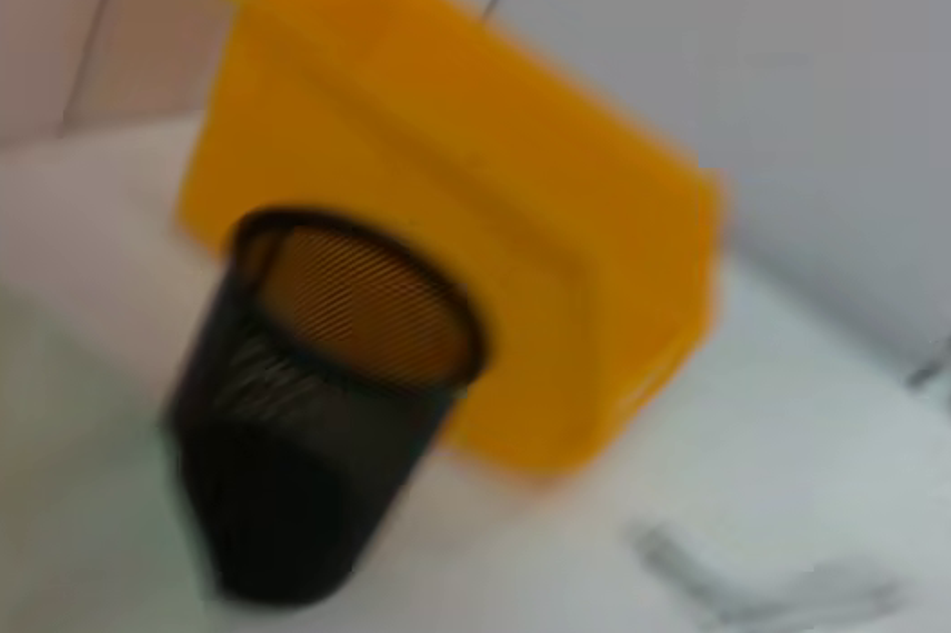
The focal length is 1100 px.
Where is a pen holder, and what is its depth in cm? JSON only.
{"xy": [322, 406], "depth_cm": 30.5}
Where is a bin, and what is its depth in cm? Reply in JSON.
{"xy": [484, 244], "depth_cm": 40.4}
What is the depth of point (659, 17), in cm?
76.4
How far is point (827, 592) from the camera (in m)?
0.521
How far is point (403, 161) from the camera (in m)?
0.411
